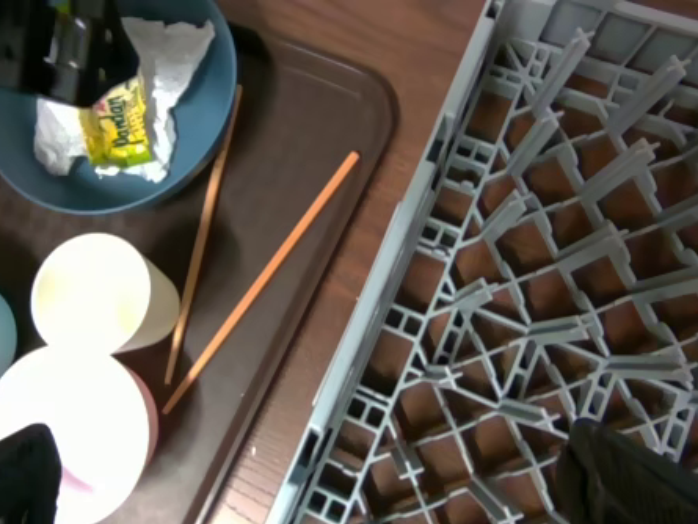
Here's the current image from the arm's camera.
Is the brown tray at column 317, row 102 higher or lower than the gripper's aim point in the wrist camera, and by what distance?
Estimate: 3.1 cm up.
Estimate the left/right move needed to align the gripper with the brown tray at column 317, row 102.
1.0 cm right, more or less.
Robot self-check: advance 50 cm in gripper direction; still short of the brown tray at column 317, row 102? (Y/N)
N
